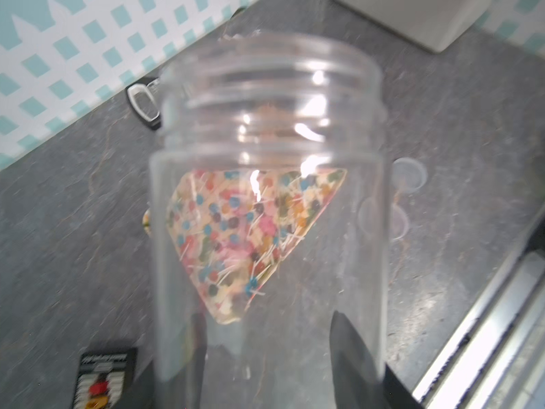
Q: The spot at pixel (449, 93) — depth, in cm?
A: 43.8
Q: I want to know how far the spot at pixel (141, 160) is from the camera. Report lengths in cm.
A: 42.0
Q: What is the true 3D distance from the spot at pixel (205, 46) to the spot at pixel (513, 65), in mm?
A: 648
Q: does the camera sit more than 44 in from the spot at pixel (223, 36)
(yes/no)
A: no
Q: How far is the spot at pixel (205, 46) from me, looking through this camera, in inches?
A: 21.1
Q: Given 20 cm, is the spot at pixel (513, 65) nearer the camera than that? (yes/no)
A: no
